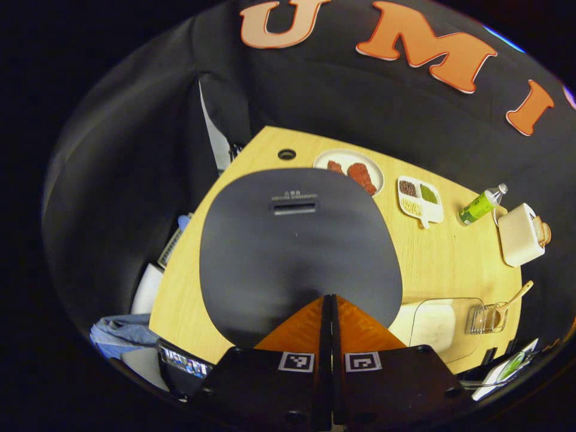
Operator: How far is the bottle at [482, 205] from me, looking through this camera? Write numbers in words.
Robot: Thirty-three centimetres.
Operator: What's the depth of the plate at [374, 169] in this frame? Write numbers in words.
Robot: Fifty-three centimetres.
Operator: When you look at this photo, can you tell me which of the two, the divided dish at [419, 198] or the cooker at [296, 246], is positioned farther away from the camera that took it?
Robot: The divided dish.
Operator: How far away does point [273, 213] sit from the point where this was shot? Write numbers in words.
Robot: Twenty-one centimetres.
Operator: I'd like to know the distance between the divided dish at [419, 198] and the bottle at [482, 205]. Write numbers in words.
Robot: Twenty-one centimetres.
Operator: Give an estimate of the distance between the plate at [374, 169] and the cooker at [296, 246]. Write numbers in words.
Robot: Forty-six centimetres.
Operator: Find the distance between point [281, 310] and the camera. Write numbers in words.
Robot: Sixteen centimetres.
